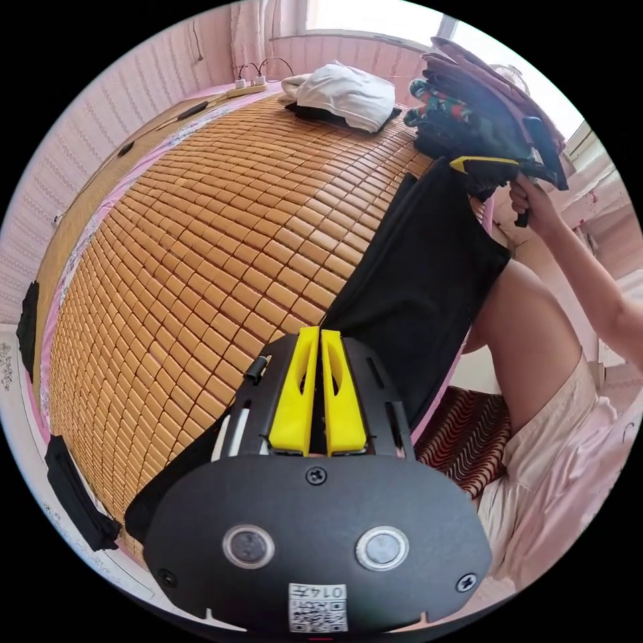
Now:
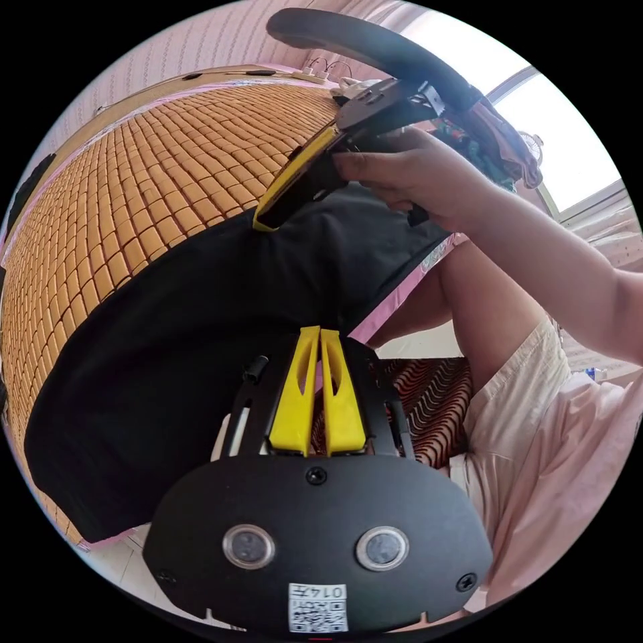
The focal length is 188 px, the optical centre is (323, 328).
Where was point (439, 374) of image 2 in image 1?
[482, 420]
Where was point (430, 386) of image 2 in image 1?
[474, 432]
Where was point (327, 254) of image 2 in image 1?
hidden
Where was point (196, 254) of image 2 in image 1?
hidden
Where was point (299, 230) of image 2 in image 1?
hidden
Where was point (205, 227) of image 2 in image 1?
hidden
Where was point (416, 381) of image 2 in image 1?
[463, 422]
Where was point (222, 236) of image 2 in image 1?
hidden
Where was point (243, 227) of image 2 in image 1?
hidden
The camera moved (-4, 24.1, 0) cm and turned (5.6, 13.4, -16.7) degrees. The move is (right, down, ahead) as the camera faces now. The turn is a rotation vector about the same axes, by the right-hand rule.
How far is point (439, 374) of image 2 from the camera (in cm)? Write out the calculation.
Match in image 1: (482, 420)
Lens distortion: too large to triangulate
Depth ~ 37.5 cm
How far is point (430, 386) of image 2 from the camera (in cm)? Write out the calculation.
Match in image 1: (474, 432)
Lens distortion: too large to triangulate
Depth ~ 36.5 cm
